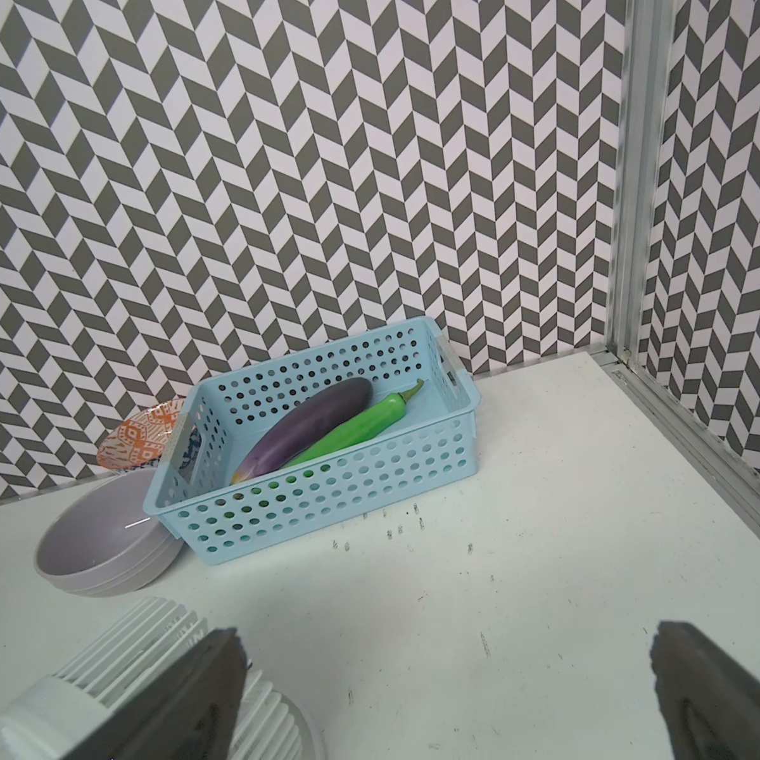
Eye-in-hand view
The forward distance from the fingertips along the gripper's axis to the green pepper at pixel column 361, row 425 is 346 mm.
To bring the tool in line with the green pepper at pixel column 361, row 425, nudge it left.
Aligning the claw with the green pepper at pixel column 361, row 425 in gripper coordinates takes 61 mm to the left and 155 mm down.
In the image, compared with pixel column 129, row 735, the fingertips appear higher.
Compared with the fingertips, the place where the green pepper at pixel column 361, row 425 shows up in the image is higher.
